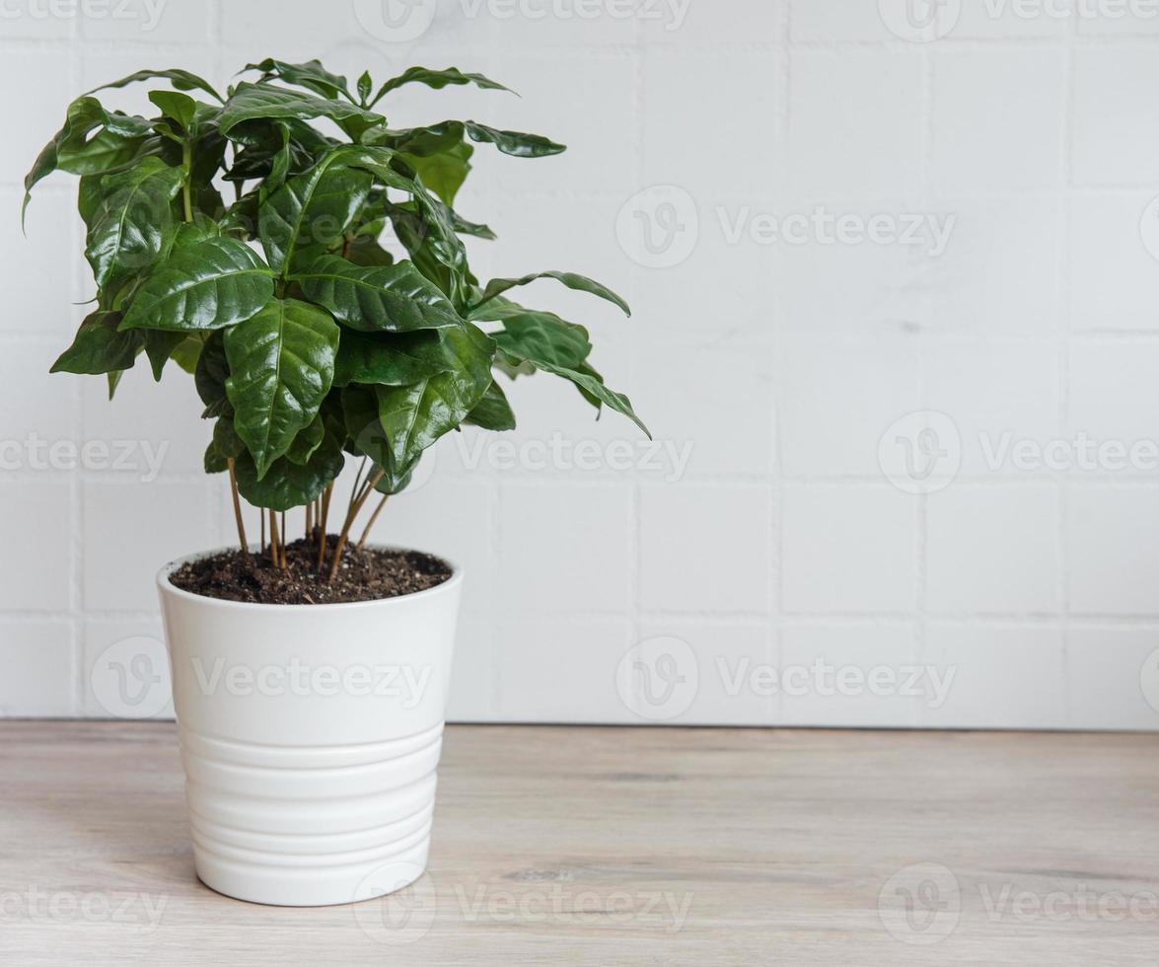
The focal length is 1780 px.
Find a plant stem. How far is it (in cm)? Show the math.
Pixel: (350, 523)
Edge pixels: (326, 582), (376, 471)
Size in the image = sqrt((376 - 326)**2 + (582 - 471)**2) = 122 px
Real size ~ 5.5 cm
Distance from the camera = focal length * real size / size in the image = 1780 * 5.5 / 122 = 80.2 cm
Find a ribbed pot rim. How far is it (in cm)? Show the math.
Pixel: (312, 609)
Edge pixels: (161, 588), (461, 583)
Size in the image = sqrt((461 - 161)**2 + (588 - 583)**2) = 300 px
Real size ~ 13.3 cm
Distance from the camera = focal length * real size / size in the image = 1780 * 13.3 / 300 = 78.9 cm
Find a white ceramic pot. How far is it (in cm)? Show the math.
Pixel: (311, 740)
Edge pixels: (307, 903), (318, 604)
Size in the image = sqrt((318 - 307)**2 + (903 - 604)**2) = 299 px
Real size ~ 13.2 cm
Distance from the camera = focal length * real size / size in the image = 1780 * 13.2 / 299 = 78.6 cm
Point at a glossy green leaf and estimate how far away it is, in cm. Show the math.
Pixel: (456, 134)
Edge pixels: (368, 137), (564, 146)
Size in the image = sqrt((564 - 368)**2 + (146 - 137)**2) = 196 px
Real size ~ 8.7 cm
Distance from the camera = focal length * real size / size in the image = 1780 * 8.7 / 196 = 79.0 cm
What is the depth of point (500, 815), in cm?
89.8
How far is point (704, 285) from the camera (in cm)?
100.3
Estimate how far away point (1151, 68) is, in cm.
98.8
